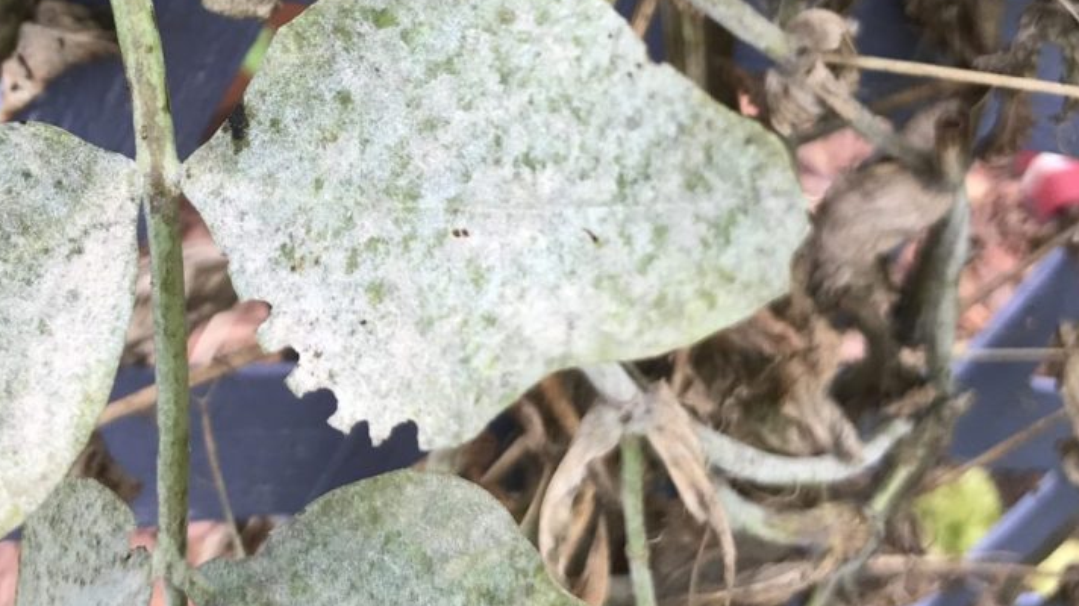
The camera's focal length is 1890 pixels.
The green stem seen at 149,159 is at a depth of 7.3in.
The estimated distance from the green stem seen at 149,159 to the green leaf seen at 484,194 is 1.3in.
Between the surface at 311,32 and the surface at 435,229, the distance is 0.9in.
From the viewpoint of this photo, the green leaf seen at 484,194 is 7.0in away.
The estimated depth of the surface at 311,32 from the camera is 7.1in.
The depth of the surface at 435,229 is 7.0in.
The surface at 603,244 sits 7.0in from the camera.
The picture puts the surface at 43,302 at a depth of 6.9in.
